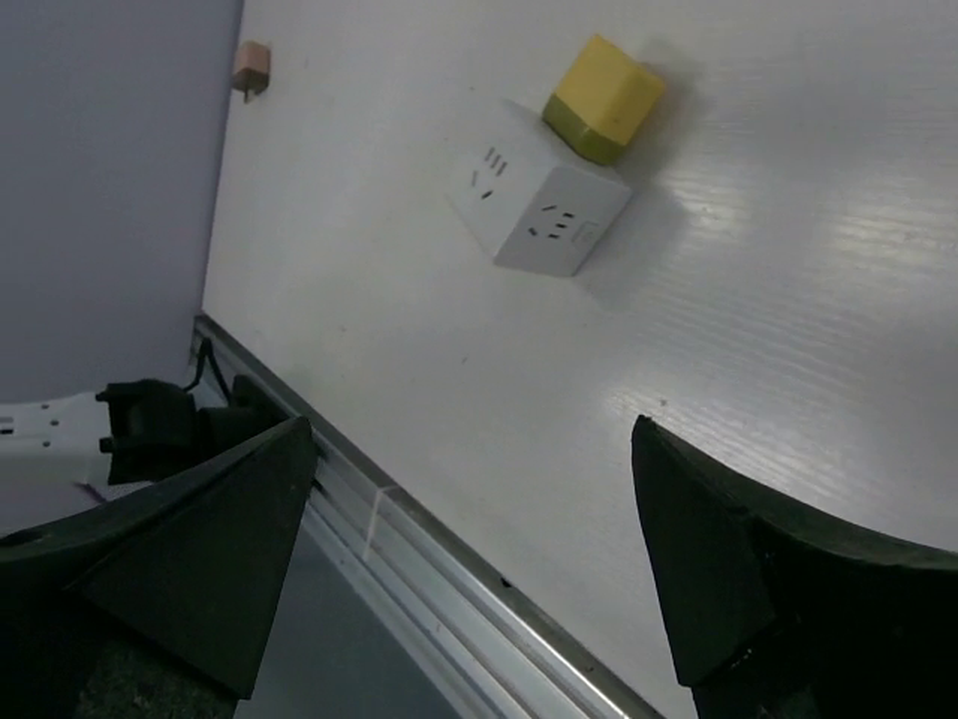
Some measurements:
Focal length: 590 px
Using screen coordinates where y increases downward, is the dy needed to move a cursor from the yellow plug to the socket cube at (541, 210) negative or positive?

positive

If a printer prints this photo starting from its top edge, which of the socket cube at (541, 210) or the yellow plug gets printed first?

the yellow plug

